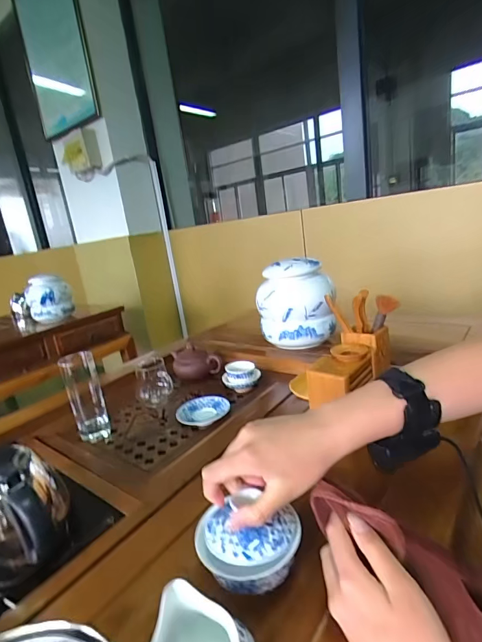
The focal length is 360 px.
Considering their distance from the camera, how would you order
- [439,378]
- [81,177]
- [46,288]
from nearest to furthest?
[439,378]
[46,288]
[81,177]

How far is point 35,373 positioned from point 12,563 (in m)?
1.402

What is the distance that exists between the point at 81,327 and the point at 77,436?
114.3 cm

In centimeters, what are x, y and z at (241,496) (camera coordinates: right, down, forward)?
(0.0, 16.3, 33.9)

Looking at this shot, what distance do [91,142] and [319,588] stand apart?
2.821m

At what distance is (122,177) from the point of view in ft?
8.426

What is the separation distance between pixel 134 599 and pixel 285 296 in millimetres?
641

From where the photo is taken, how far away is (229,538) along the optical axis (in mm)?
306

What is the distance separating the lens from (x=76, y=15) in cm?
197.6

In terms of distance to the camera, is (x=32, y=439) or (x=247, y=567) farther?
(x=32, y=439)

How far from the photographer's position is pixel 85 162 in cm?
244.2

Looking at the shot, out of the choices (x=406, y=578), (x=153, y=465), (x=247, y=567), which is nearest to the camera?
(x=406, y=578)

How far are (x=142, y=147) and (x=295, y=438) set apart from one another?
2.673m

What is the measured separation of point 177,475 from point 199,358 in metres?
0.381

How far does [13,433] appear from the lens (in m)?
0.713

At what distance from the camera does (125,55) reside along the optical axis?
1920 mm

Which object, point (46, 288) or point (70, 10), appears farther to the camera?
point (70, 10)

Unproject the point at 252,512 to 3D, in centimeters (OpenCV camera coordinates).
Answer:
(0.9, 15.8, 30.0)

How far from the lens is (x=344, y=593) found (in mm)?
251

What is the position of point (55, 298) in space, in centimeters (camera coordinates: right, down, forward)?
(-88.5, -11.0, 174.0)

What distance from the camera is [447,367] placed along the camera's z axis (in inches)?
13.61

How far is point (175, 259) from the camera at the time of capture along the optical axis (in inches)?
112.22
